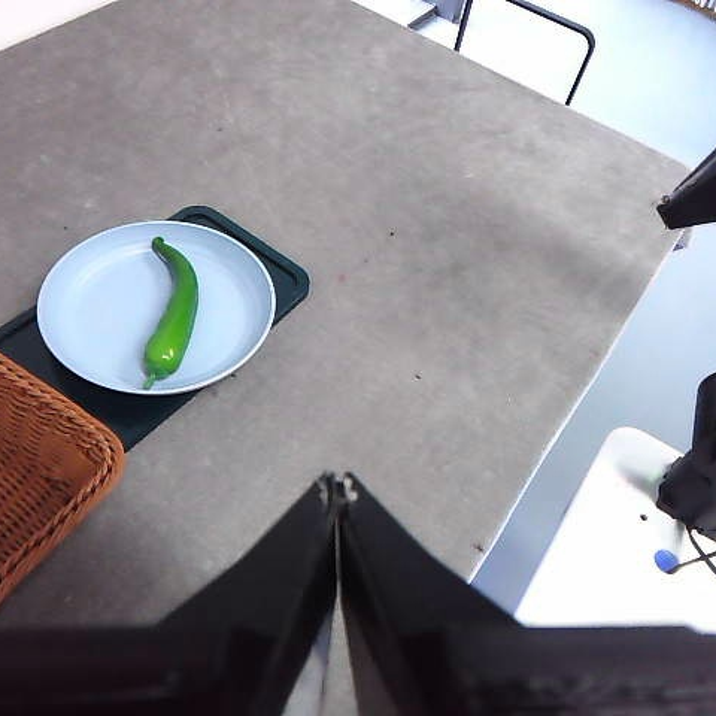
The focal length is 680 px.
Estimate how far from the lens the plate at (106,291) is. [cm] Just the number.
62.5
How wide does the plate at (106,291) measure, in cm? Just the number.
20.3
